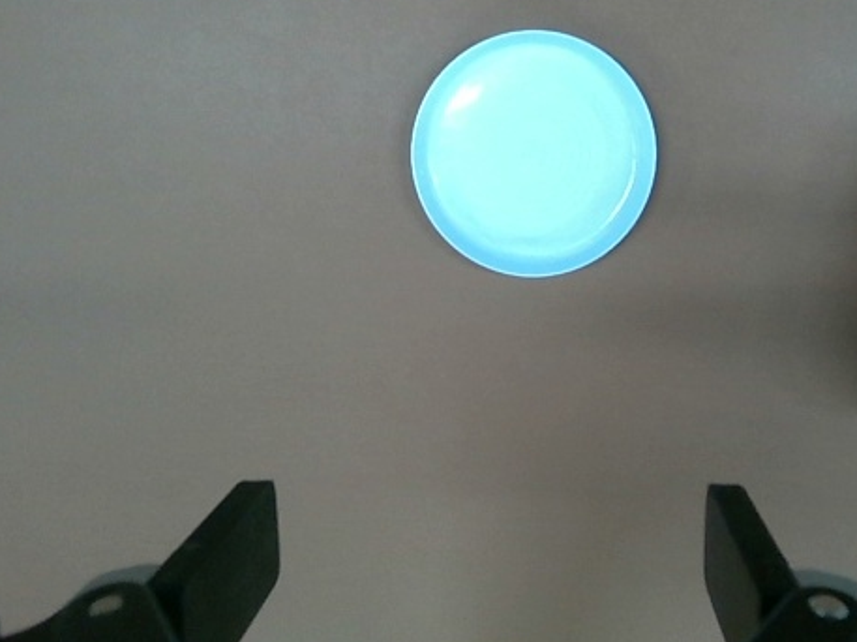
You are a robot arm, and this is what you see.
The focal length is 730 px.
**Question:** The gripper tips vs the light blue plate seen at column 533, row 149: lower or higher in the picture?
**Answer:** lower

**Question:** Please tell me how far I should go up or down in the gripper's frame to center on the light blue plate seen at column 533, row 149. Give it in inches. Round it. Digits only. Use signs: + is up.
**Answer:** 4

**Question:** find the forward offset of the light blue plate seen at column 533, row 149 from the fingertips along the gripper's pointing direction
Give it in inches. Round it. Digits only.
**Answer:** 16

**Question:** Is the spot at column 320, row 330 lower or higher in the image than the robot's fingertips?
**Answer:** higher

